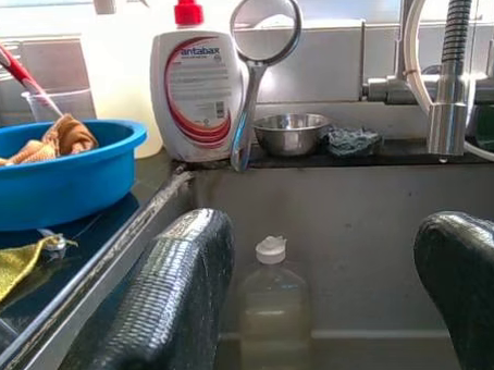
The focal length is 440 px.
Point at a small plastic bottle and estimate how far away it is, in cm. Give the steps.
Pixel: (274, 311)
Edge pixels: (235, 311), (311, 311)
Span in pixels = 311 - 235 = 76 px
Physical span: about 8.4 cm
Distance from the camera = focal length * physical span / span in pixels = 440 * 8.4 / 76 = 48.6 cm
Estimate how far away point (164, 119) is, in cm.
45.6
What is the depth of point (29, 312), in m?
0.232
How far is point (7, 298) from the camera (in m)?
0.244
